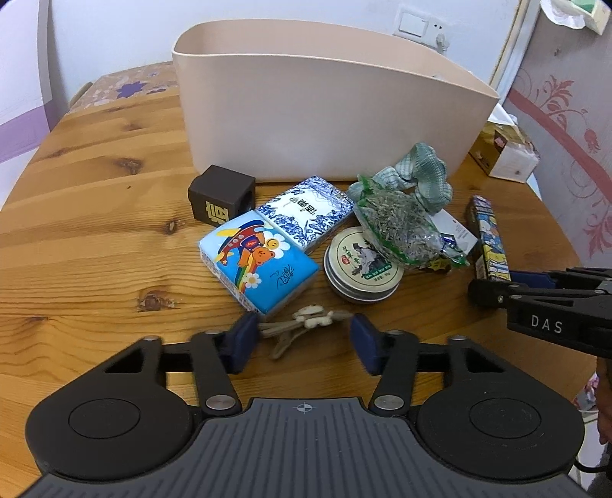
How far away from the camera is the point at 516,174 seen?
0.32 m

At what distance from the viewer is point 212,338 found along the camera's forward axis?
100 millimetres

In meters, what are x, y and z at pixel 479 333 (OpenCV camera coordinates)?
(0.132, 0.062, 0.181)

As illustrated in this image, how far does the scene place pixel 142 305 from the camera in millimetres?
163

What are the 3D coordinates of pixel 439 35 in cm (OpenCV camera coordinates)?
(34.4, -55.5, 51.6)

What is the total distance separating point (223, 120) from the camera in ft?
0.57

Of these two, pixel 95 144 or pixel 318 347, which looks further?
pixel 95 144

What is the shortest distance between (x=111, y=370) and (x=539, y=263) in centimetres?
36.8

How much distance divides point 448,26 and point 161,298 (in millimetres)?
837

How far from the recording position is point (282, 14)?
1.458ft

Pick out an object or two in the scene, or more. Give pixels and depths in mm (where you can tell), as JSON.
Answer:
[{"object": "dark cube", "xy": [222, 195], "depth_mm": 187}, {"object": "beige knotted cord", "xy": [306, 326]}, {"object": "blue bear tissue pack", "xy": [256, 264], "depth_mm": 168}, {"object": "blue-and-white tissue pack", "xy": [306, 214], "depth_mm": 198}, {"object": "round tin", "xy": [359, 272], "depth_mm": 177}, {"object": "large beige bin", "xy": [325, 114], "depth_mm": 182}]

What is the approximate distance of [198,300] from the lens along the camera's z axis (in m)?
0.17

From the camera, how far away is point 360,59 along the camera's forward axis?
318mm

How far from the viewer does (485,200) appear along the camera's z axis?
24.7 centimetres

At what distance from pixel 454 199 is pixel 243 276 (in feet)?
0.78

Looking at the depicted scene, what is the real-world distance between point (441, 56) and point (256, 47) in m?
0.23

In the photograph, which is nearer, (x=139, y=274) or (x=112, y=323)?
(x=112, y=323)

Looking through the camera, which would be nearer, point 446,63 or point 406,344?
point 406,344
